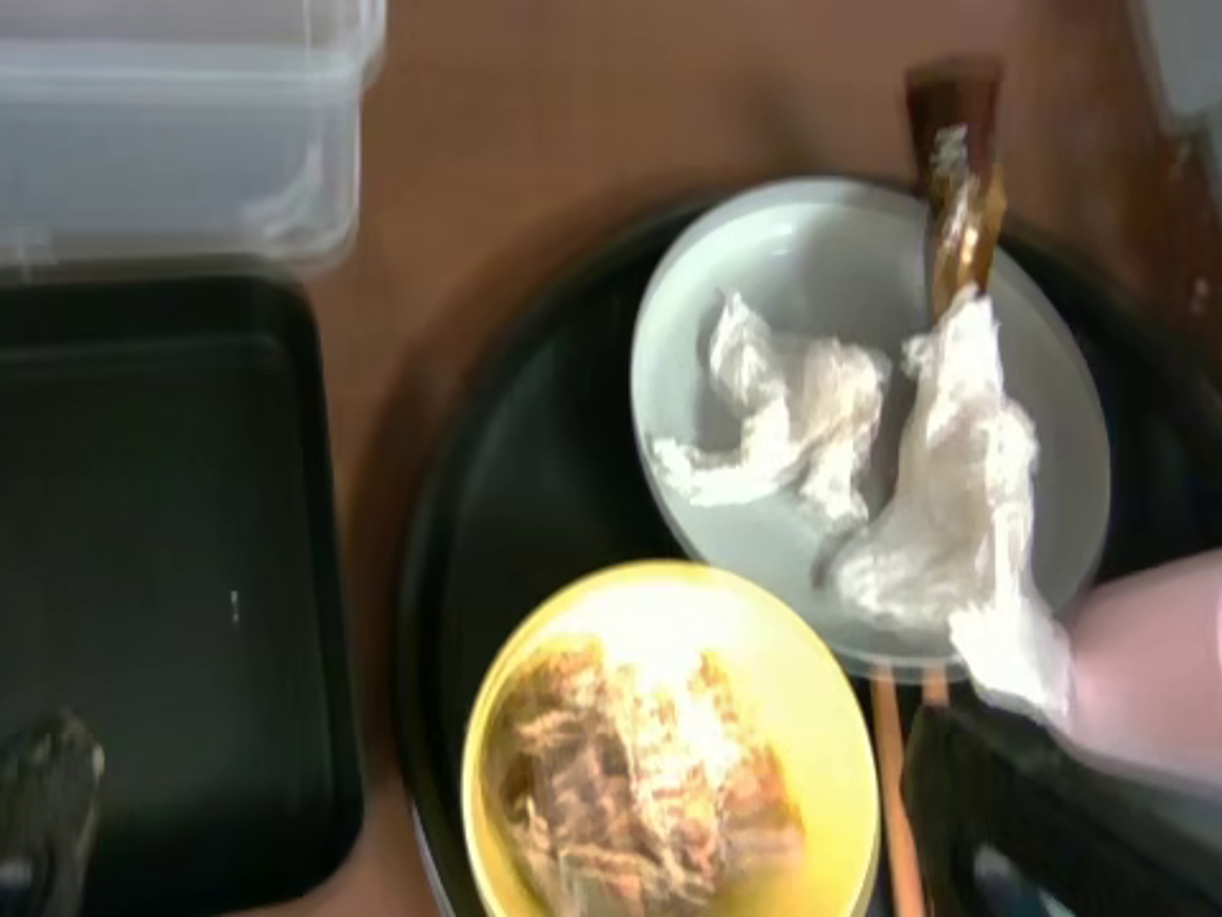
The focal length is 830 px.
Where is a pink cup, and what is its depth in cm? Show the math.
Pixel: (1200, 632)
Edge pixels: (1191, 559), (1191, 785)
Apparent size = 785 − 559 = 226 px
Physical size ≈ 6.8 cm
Distance from the camera = focal length × physical size ÷ apparent size = 830 × 6.8 ÷ 226 = 25.0 cm
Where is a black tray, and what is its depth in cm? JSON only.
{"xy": [16, 523], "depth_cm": 26.1}
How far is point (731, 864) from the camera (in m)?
0.252
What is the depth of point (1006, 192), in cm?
37.7
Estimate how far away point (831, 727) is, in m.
0.252
